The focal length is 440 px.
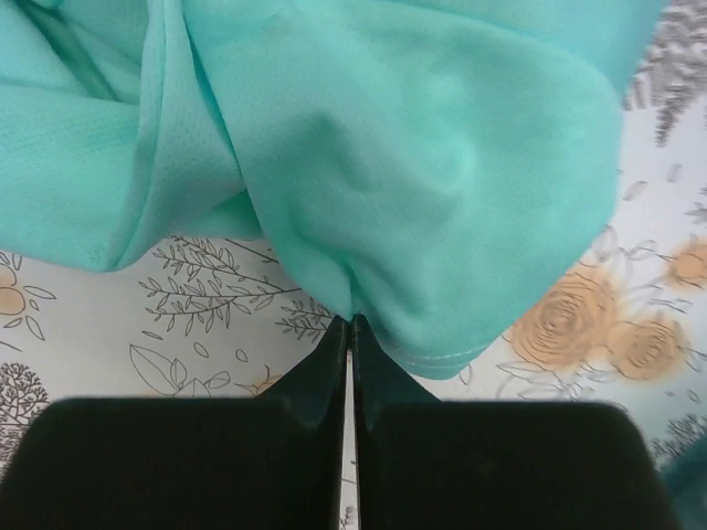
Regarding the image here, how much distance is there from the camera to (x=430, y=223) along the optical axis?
11.6 centimetres

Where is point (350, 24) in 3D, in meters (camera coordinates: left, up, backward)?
(0.001, 0.064, -0.112)

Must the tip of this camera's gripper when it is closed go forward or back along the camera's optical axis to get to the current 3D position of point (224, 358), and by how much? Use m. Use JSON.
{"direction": "forward", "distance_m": 0.019}

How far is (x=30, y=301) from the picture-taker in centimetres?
15.7

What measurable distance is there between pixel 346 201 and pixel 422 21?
0.170 feet

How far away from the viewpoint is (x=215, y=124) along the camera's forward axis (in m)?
0.105

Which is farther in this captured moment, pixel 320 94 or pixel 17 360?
pixel 17 360

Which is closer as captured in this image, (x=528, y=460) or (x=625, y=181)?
(x=528, y=460)

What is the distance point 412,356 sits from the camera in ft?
0.451

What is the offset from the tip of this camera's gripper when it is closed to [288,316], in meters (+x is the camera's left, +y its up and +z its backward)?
(0.023, 0.002, -0.015)

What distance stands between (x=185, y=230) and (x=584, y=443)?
0.458 ft

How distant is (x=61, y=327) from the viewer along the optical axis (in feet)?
0.526

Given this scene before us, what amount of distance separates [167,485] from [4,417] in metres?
0.193

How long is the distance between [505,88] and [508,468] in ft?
0.357

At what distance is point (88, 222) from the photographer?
113 millimetres

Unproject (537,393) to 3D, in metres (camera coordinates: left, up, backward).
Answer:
(-0.077, -0.052, -0.181)

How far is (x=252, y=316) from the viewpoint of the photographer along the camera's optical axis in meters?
0.163

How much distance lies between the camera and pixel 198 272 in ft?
0.515

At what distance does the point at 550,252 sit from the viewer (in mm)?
123

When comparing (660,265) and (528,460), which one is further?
(660,265)

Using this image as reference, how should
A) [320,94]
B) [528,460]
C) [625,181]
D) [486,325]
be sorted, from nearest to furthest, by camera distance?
1. [528,460]
2. [320,94]
3. [486,325]
4. [625,181]

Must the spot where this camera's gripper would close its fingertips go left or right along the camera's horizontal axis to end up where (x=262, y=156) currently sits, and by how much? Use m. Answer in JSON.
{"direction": "left", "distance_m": 0.022}

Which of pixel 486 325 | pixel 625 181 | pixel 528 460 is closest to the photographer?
pixel 528 460

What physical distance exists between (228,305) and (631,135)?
0.516 ft

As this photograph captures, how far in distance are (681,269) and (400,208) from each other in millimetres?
129

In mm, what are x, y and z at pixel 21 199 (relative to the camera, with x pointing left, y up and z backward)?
(85, 18, -109)

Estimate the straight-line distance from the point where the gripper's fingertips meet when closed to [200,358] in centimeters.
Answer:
6.3
